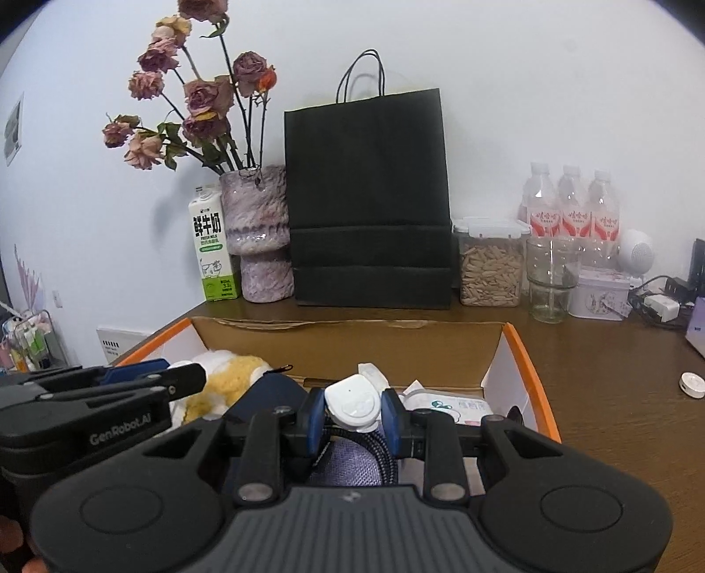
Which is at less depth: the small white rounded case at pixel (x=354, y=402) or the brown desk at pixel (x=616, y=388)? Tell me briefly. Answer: That would be the small white rounded case.
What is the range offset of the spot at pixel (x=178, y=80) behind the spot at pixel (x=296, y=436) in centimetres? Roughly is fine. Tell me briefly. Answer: The spot at pixel (x=178, y=80) sits 46cm further back.
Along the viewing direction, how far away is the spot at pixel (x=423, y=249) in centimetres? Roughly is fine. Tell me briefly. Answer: Roughly 46cm.
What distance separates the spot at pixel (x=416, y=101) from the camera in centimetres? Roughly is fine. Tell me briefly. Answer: Maybe 38cm.
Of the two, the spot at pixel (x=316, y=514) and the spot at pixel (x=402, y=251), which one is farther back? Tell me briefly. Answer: Looks like the spot at pixel (x=402, y=251).
